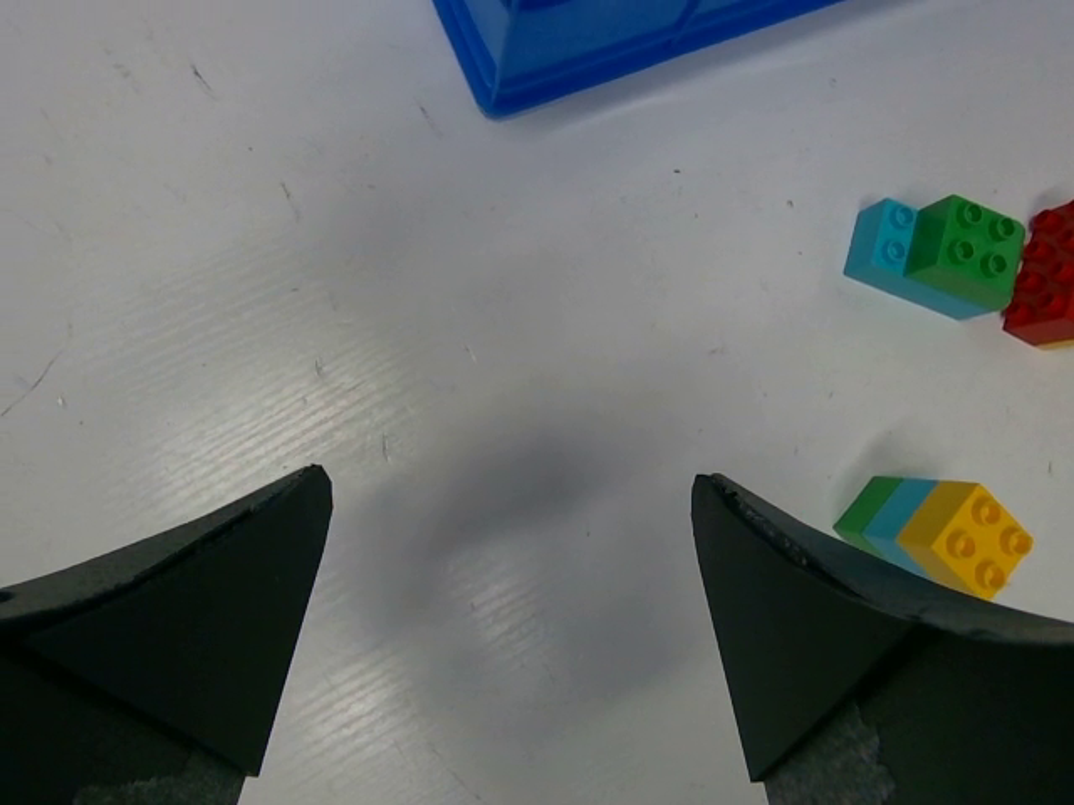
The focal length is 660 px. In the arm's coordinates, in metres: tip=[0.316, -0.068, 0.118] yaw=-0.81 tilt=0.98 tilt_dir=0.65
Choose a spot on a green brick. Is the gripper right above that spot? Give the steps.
Green brick: pixel (967, 247)
Where the gripper would land: (474, 477)
Error right in the image ≈ 0.194 m
Error up in the image ≈ 0.094 m
Image right, in the arm's axes = (cos(yaw), sin(yaw)) = (cos(-0.81), sin(-0.81)) = (0.689, -0.724)
Image up, in the arm's axes = (-sin(yaw), cos(yaw)) = (0.724, 0.689)
Move = error right × image right + error up × image up = 0.194 × (0.689, -0.724) + 0.094 × (0.724, 0.689) = (0.202, -0.076) m
Target = tip + move = (0.316, -0.068) + (0.202, -0.076) = (0.518, -0.144) m
Distance to move = √(0.202² + (-0.076)²) = 0.216 m
Lined up (within 0.02 m)? 0.216 ≥ 0.02, so no
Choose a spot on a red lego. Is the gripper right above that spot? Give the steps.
Red lego: pixel (1037, 317)
Where the gripper would land: (474, 477)
Error right in the image ≈ 0.251 m
Error up in the image ≈ 0.073 m
Image right, in the arm's axes = (cos(yaw), sin(yaw)) = (cos(-0.81), sin(-0.81)) = (0.689, -0.724)
Image up, in the arm's axes = (-sin(yaw), cos(yaw)) = (0.724, 0.689)
Move = error right × image right + error up × image up = 0.251 × (0.689, -0.724) + 0.073 × (0.724, 0.689) = (0.226, -0.131) m
Target = tip + move = (0.316, -0.068) + (0.226, -0.131) = (0.542, -0.199) m
Distance to move = √(0.226² + (-0.131)²) = 0.261 m
Lined up (within 0.02 m)? 0.261 ≥ 0.02, so no
